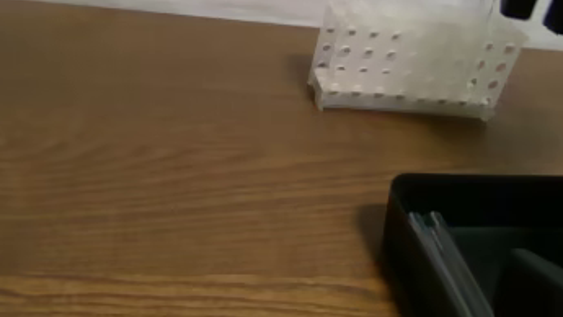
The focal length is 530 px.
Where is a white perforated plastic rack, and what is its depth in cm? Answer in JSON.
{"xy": [416, 59], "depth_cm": 48.9}
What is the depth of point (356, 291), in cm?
32.2
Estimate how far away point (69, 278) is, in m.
0.300
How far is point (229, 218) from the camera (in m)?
0.361
